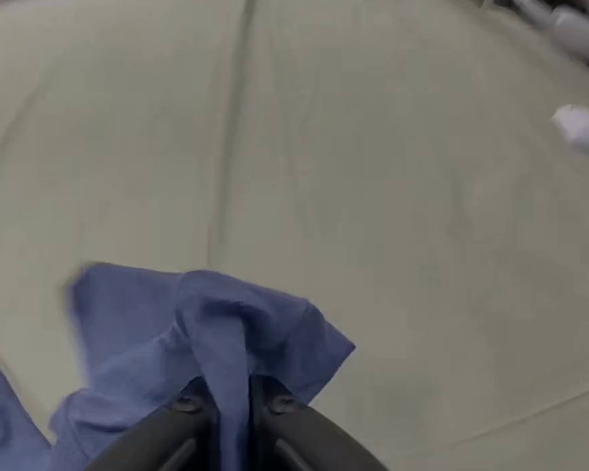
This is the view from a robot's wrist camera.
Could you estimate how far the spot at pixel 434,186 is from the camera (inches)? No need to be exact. 10 inches
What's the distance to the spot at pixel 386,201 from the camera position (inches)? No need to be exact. 10 inches
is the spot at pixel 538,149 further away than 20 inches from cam no
